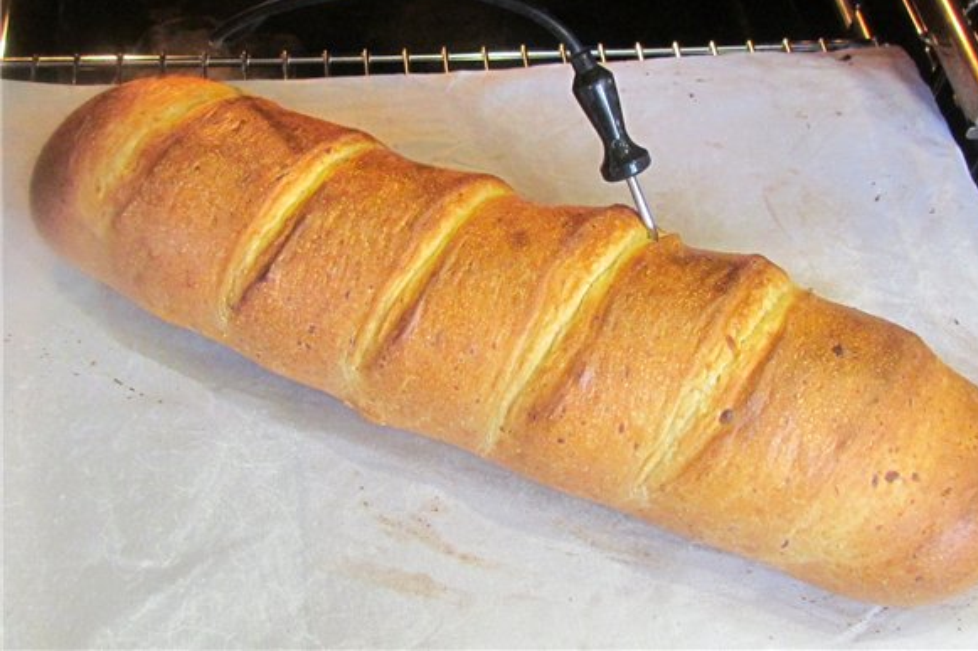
Prompt: If I'm looking through this camera, how far away is pixel (975, 261) in millimetres? Format: JSON
Response: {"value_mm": 695}

Prompt: Tell me how far into the scene pixel (746, 133) sits, measured from the camera. (Unit: millimetres) Format: JSON
Response: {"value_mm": 751}

Prompt: Camera-to-loaf of bread range in millimetres? Format: JSON
Response: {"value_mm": 595}

Prompt: I want to know how far the metal probe tip is from the camera. (Unit: millimetres) Format: JSON
Response: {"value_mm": 636}

Prompt: Guess how far the black probe handle is from the lens. (Unit: millimetres) Format: JSON
Response: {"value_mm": 630}

Prompt: Check whether the distance from the camera to pixel (896, 453) is below 300 mm. Format: JSON
Response: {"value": false}

Prompt: Distance of pixel (749, 180) from the lens in millimetres? Format: JSON
Response: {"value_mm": 735}

Prompt: Find the real distance, not the image one, between the metal probe tip at (642, 206) and the black probe handle at (606, 118). (Unit: millimetres) Format: JSON
Response: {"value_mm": 39}

